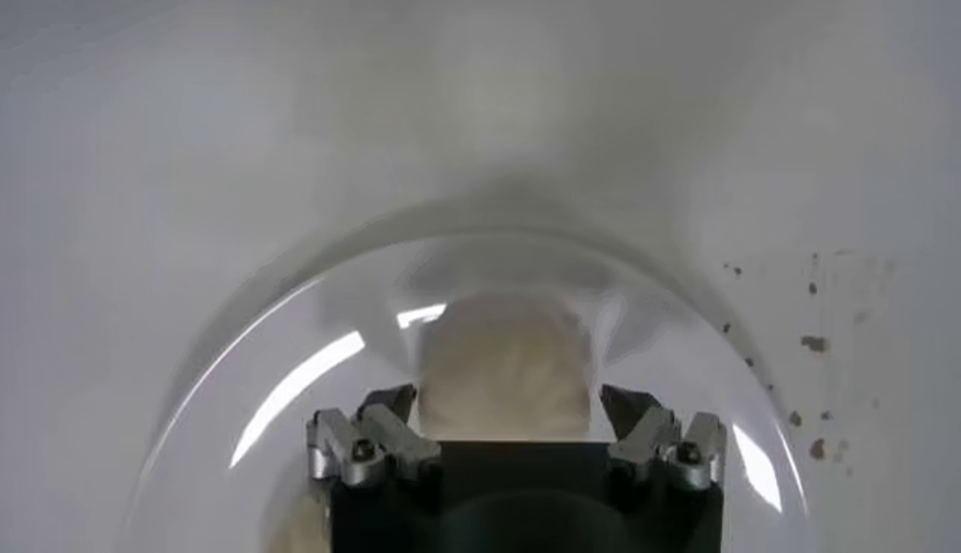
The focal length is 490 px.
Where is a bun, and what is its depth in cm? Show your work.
Pixel: (503, 365)
Edge pixels: (421, 365), (592, 365)
Size in pixels = 592 - 421 = 171 px
Actual size ≈ 8.4 cm
Depth = focal length * actual size / size in pixels = 490 * 8.4 / 171 = 24.1 cm
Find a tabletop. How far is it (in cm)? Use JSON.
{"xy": [811, 346], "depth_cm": 25.8}
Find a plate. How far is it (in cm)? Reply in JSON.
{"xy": [302, 394], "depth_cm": 23.2}
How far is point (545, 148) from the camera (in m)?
0.25
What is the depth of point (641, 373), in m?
0.25
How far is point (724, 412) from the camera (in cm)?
24.6
